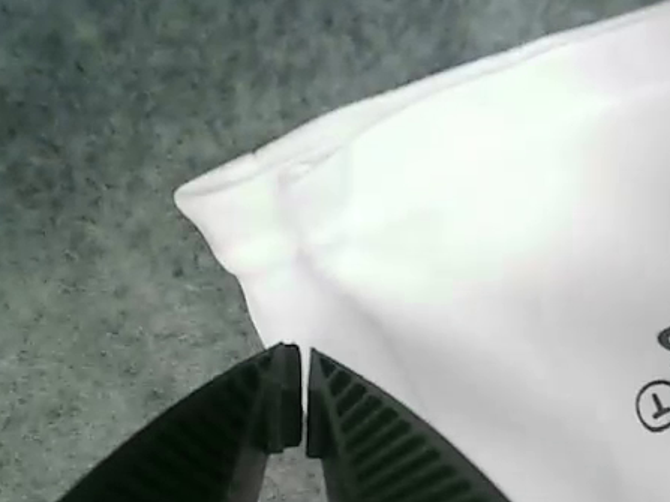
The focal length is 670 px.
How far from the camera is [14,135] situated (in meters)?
0.133

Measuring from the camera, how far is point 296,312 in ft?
0.457

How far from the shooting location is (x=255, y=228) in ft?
0.443

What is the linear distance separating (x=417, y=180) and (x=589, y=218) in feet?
0.109

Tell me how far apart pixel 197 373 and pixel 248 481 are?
0.059 metres

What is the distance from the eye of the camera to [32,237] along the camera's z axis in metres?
0.144

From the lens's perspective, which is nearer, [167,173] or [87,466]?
[167,173]

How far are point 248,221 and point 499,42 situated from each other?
5.8cm

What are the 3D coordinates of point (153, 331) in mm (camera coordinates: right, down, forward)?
(-41, 18, 154)

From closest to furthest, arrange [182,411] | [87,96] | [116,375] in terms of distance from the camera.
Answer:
1. [182,411]
2. [87,96]
3. [116,375]

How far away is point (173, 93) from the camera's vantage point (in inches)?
5.00

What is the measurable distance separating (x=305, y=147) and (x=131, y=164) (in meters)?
0.035

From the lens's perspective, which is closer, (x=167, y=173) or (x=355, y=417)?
(x=355, y=417)

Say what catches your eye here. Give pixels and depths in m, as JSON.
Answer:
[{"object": "smooth white printed shirt", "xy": [528, 240], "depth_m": 0.129}]

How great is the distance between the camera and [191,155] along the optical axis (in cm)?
13.3

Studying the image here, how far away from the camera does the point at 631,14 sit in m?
0.115

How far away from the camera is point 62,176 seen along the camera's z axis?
13.7 centimetres

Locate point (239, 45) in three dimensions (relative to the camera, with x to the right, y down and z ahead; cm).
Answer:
(-1.7, -3.7, 12.2)
